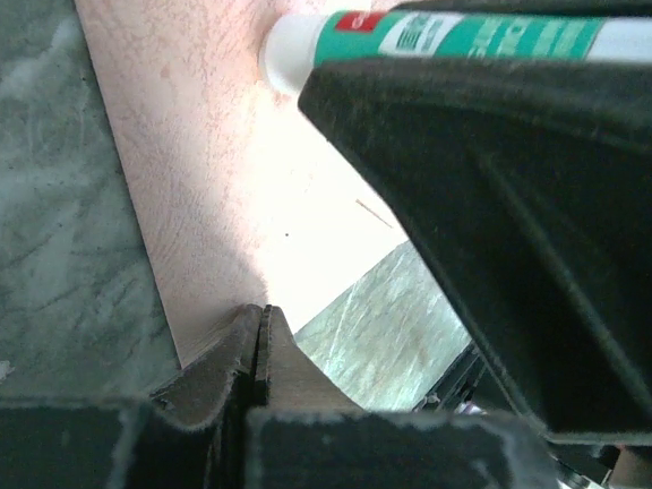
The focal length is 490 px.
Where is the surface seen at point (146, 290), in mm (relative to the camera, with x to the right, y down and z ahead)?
(-42, 11, 112)

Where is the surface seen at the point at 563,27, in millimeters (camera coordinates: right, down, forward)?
(35, -32, 77)

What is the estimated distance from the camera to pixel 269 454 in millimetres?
32

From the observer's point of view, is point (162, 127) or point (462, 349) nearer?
point (162, 127)

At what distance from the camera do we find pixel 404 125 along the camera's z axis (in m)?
0.084

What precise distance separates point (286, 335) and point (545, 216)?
0.204ft

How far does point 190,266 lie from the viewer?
11.8 centimetres

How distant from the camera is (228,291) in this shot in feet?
0.442

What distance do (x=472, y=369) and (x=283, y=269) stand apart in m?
0.360

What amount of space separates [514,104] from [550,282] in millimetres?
30

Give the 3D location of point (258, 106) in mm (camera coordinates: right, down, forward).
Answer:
(-16, -33, 116)

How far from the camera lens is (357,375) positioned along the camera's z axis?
254 mm

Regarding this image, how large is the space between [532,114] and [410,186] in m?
0.028

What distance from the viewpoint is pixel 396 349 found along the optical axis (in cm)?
29.0

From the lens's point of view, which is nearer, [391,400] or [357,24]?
[357,24]

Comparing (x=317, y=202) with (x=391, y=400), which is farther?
(x=391, y=400)

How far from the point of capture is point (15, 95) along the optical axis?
73 mm

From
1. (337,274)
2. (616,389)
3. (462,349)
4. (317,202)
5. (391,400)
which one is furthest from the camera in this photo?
(462,349)

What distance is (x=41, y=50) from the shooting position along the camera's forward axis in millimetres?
73

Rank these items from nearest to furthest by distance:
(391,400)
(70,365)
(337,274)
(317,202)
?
(70,365)
(317,202)
(337,274)
(391,400)

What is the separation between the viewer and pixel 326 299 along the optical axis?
0.186 meters

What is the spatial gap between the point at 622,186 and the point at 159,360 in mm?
108
